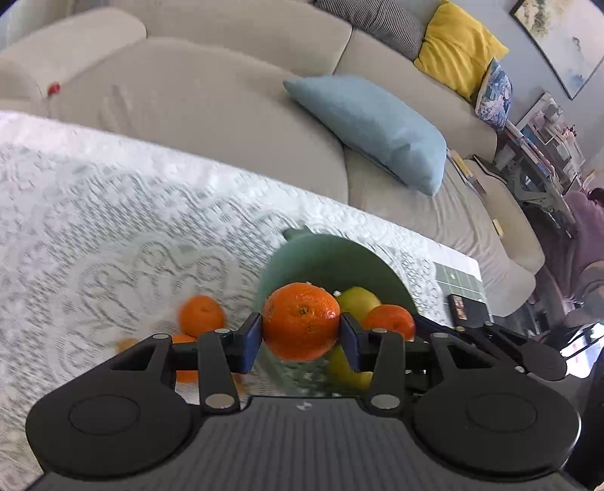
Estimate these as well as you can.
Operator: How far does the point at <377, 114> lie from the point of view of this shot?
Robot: 23.6 inches
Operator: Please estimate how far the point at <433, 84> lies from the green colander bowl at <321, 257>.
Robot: 44.8 inches
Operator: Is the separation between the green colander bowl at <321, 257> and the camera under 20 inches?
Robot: Yes
